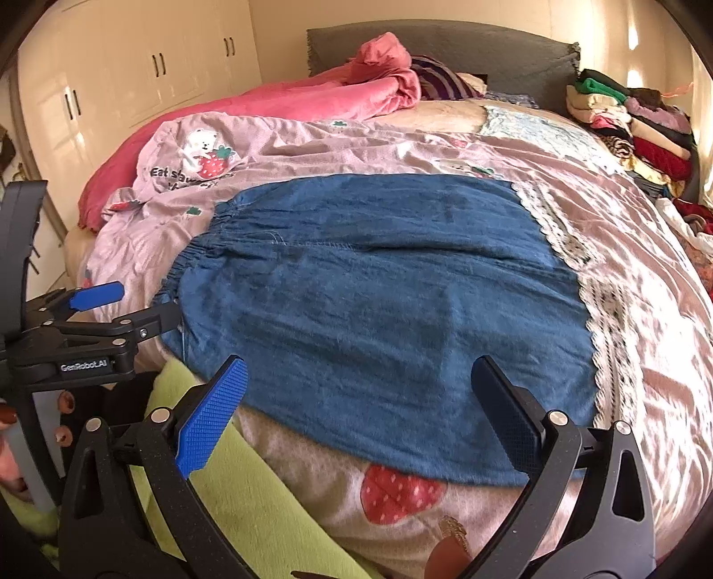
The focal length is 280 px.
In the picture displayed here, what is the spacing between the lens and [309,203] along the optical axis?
35.5cm

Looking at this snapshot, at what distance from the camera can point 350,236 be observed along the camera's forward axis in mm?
287

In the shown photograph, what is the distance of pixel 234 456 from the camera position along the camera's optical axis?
0.144 m

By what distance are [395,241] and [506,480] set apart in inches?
9.30

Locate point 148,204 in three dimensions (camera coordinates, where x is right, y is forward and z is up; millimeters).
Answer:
(-445, 444, 170)

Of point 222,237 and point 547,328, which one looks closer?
point 547,328

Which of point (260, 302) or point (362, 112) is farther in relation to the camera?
point (362, 112)

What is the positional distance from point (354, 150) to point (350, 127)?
0.191 meters

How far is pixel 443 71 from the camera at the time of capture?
3.786 feet

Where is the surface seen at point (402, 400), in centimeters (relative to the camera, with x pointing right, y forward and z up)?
(3.2, 17.6, -8.1)

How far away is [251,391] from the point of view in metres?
0.194

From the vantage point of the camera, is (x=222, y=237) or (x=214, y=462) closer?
(x=214, y=462)

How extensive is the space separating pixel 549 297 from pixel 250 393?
0.273 meters

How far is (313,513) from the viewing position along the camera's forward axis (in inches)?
6.12

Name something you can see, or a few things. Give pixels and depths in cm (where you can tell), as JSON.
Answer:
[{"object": "lace-trimmed hem", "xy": [566, 240]}, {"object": "green garment", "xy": [250, 495], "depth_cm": 12.6}]

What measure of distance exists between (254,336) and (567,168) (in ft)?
2.228

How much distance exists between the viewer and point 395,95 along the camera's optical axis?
938mm

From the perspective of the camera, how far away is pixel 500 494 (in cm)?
12.4
